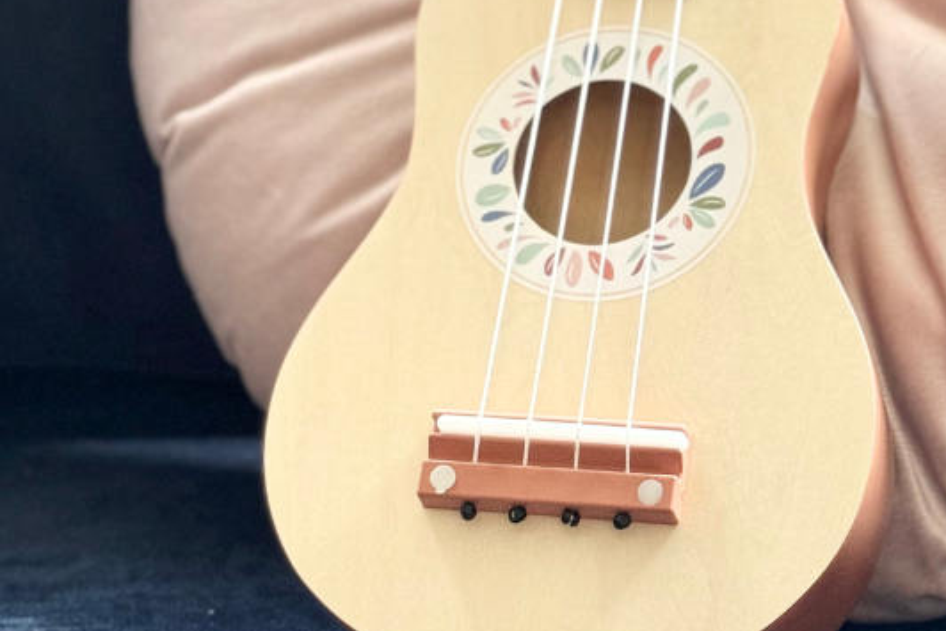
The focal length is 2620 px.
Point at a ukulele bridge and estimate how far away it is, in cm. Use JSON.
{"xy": [553, 468], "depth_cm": 66.4}
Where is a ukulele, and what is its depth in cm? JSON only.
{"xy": [623, 159], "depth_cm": 72.1}
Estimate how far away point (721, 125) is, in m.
0.705
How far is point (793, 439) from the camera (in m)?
0.664
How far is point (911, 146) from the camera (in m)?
0.721
